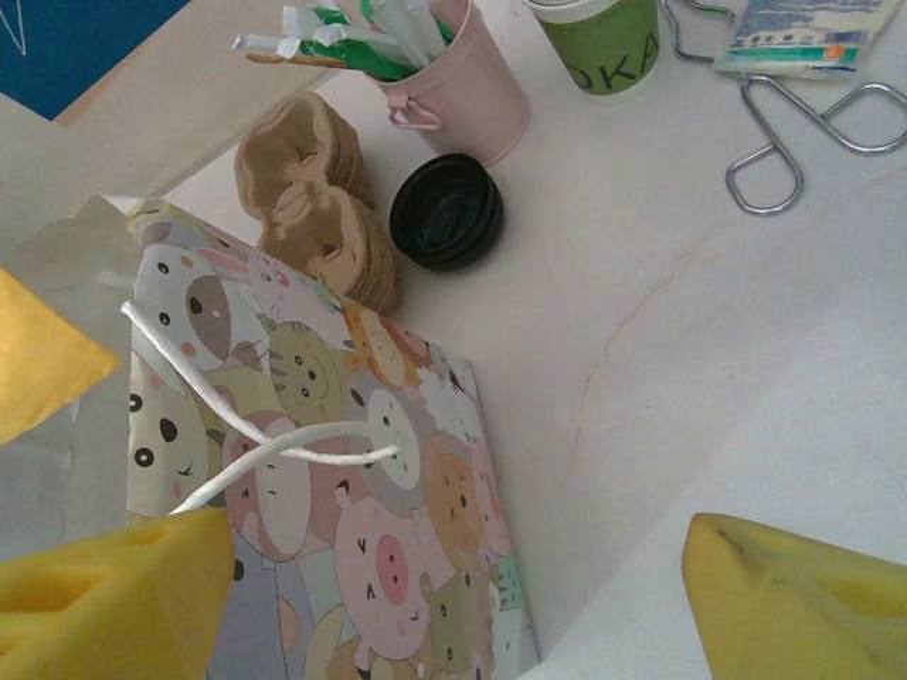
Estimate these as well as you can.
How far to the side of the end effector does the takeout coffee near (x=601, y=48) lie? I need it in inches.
Probably 3.8 inches to the right.
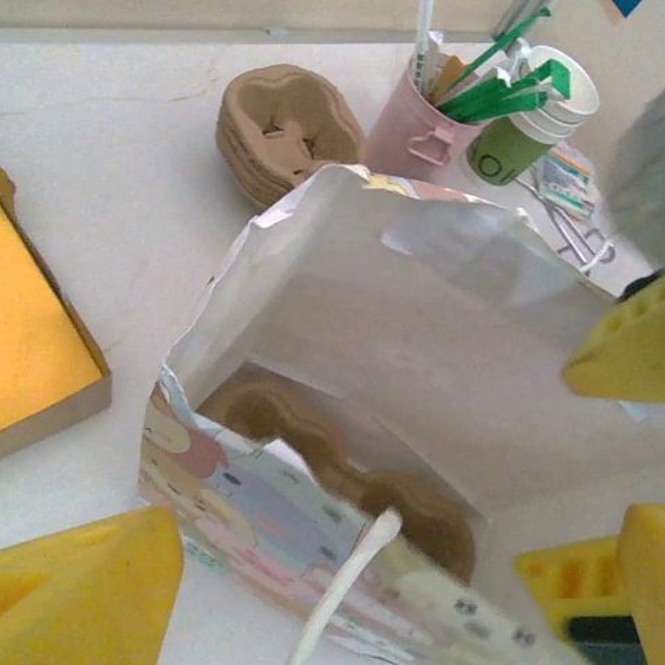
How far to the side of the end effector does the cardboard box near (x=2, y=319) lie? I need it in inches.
Probably 9.7 inches to the left.
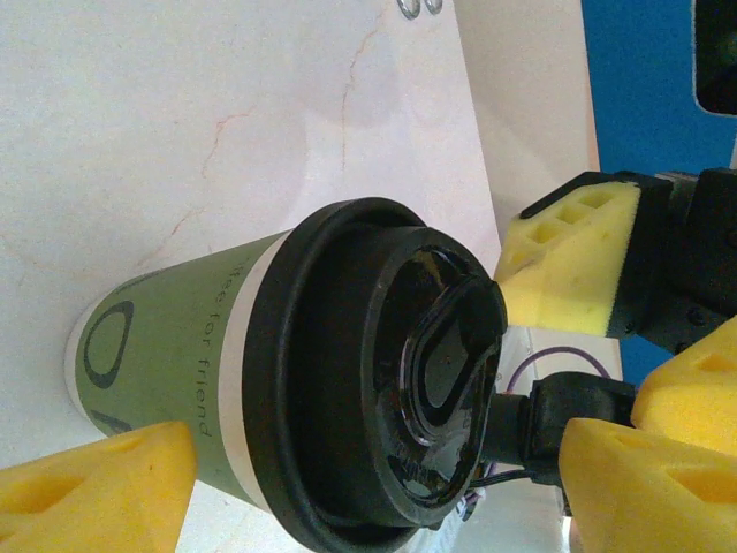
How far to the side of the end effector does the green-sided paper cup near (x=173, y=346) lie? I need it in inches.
Probably 1.9 inches to the left.
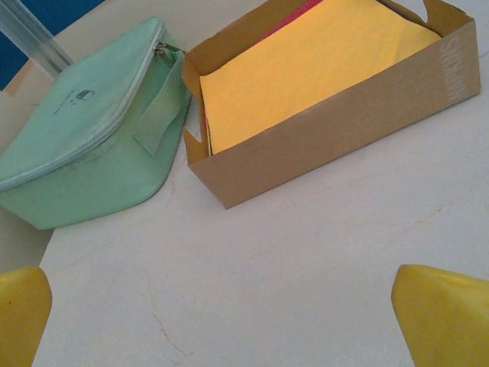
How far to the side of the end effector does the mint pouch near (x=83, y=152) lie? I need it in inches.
Probably 4.9 inches to the left.
